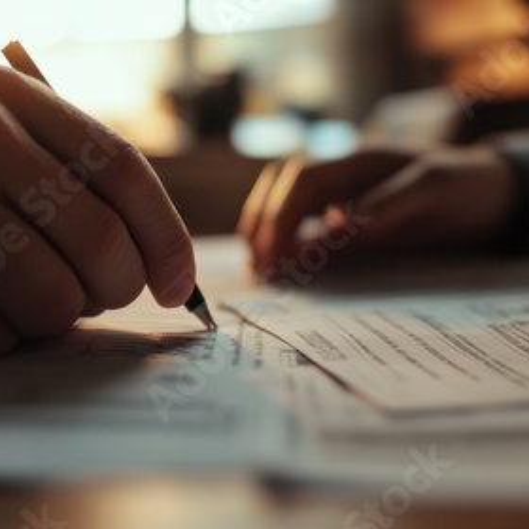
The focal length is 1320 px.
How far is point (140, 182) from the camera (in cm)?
44.4
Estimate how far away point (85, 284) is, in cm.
45.3
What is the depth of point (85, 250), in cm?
44.0
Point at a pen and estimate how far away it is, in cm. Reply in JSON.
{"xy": [36, 74], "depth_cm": 46.9}
